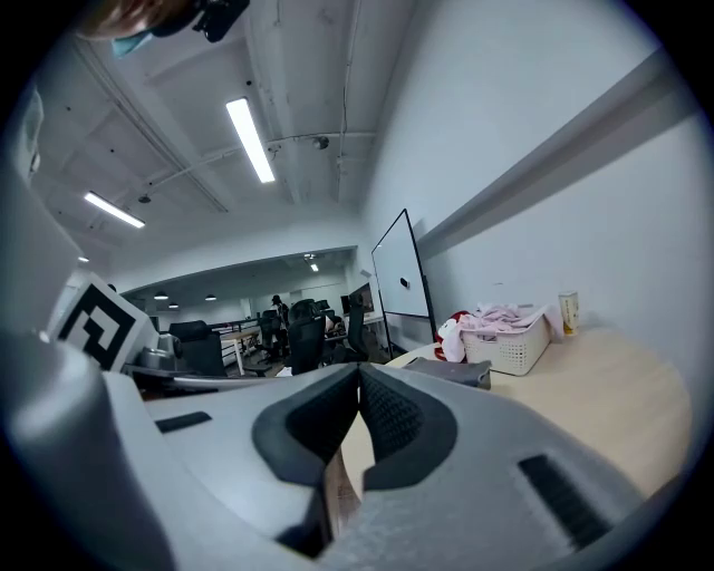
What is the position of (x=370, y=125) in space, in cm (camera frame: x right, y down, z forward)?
(15.2, -189.7, 159.4)

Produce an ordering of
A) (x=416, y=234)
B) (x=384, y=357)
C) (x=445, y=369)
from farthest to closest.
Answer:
(x=384, y=357) > (x=416, y=234) > (x=445, y=369)

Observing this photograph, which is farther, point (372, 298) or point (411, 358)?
point (372, 298)

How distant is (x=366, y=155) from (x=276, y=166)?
1.375 meters

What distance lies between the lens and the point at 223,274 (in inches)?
170.54

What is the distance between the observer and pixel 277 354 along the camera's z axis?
3.266 meters

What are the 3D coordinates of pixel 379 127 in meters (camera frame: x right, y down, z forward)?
(0.253, -1.825, 1.562)

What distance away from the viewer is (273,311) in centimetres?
316.0

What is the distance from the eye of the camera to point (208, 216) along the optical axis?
2763 millimetres

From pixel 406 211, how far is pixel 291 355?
52.64 inches

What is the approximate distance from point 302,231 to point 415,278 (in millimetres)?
2477

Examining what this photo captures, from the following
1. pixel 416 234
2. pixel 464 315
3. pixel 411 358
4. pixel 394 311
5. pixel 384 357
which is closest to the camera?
pixel 464 315

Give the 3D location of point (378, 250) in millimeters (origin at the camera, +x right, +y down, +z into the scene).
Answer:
(257, -403, 2085)

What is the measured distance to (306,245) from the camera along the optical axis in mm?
2995

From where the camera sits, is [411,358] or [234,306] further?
[234,306]

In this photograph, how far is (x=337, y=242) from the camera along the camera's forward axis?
309.5cm

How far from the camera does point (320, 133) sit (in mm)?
1606

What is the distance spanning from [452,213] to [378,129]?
5.264 ft

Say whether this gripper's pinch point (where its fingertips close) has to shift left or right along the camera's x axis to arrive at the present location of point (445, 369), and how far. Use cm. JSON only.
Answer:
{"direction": "right", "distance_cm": 24.0}

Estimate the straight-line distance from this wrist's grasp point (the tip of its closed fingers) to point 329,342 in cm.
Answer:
158.5

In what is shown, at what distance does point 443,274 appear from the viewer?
4.423 ft

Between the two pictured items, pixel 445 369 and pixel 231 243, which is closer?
pixel 445 369

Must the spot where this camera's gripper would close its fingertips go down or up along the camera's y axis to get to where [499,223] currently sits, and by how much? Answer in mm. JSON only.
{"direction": "up", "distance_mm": 378}

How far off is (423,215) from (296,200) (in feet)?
8.721

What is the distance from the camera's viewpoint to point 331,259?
4.950 metres

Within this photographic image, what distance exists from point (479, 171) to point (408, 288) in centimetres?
100.7

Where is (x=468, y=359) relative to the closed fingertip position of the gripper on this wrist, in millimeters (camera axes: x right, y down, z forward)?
(401, 226, 405)
